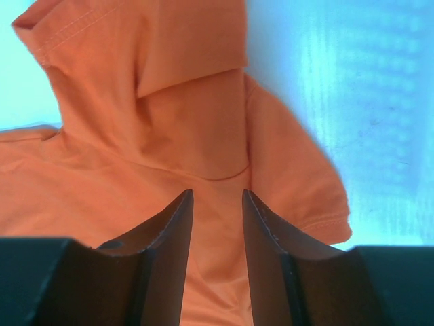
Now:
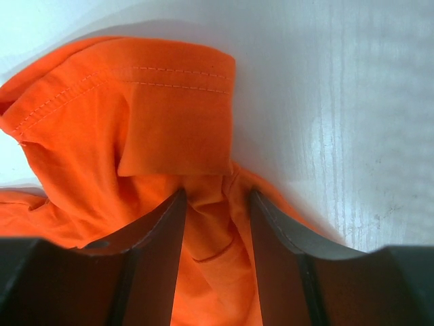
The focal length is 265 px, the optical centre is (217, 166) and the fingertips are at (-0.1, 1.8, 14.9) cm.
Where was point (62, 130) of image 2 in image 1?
[82, 55]
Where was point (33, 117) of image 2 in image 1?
[58, 37]
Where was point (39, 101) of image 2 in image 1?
[65, 20]
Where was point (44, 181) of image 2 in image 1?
[62, 105]
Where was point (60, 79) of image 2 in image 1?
[85, 0]
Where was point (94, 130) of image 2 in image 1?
[114, 53]
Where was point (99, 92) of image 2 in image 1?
[121, 12]
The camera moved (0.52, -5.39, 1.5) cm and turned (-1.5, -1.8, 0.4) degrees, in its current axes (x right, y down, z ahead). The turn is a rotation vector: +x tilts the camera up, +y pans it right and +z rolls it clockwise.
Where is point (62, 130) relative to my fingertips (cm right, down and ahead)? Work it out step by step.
Same point in image 1: (82, 55)
Lens distortion: small
With the camera's turn undone = (82, 55) rotated by (1.5, 1.8, -0.4) degrees = (90, 49)
Disparity in y = 49 - 130 = -81 px
Pixels from centre = 49 - 166 = -117 px
Depth = (focal length · move down - pixels from centre · move ahead) / disparity = (265 · (-5.39) - (-117) · 1.5) / (-81) = (-1428.35 - (-175.5)) / (-81) = -1252.85 / (-81) = 15.5 cm
Right of the camera = (x - centre x) · depth / focal length = (62 - 217) · 15.5 / 265 = -9.1 cm
Down from the camera = (y - centre y) · depth / focal length = (130 - 166) · 15.5 / 265 = -2.1 cm
From the fingertips = (right, down, depth) - fingertips = (-9.1, -2.1, 15.5) - (-0.1, 1.8, 14.9) = (-9.0, -3.9, 0.6) cm
Is that point where the fingertips would close? no
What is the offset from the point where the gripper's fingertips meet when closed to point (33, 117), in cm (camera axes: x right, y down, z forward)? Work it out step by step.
Same point in image 1: (58, 37)
Lens distortion: small
With the camera's turn undone = (58, 37) rotated by (1.5, 1.8, -0.4) degrees = (66, 32)
Disparity in y = 32 - 117 = -85 px
Pixels from centre = 32 - 166 = -134 px
Depth = (focal length · move down - pixels from centre · move ahead) / disparity = (265 · (-5.39) - (-134) · 1.5) / (-85) = (-1428.35 - (-201)) / (-85) = -1227.35 / (-85) = 14.4 cm
Right of the camera = (x - centre x) · depth / focal length = (33 - 217) · 14.4 / 265 = -10.0 cm
Down from the camera = (y - centre y) · depth / focal length = (117 - 166) · 14.4 / 265 = -2.7 cm
From the fingertips = (right, down, depth) - fingertips = (-10.0, -2.7, 14.4) - (-0.1, 1.8, 14.9) = (-9.9, -4.5, -0.5) cm
Is that point where the fingertips would close? no
